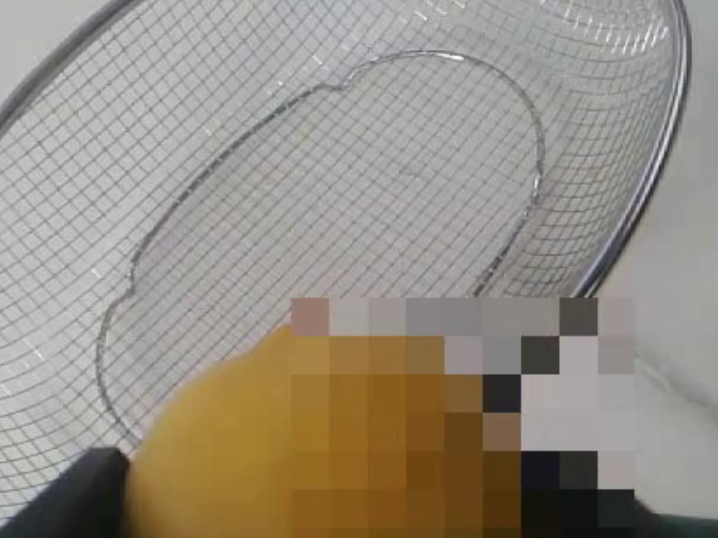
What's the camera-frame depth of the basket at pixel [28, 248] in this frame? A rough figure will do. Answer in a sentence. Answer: It's about 32 cm away.
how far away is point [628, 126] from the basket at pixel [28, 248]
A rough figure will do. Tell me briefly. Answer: Roughly 22 cm.
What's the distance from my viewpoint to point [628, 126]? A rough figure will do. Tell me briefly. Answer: Around 30 cm.
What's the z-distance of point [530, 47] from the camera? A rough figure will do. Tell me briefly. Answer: Close to 35 cm.
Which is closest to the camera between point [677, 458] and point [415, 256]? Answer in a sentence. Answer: The closer one is point [677, 458].
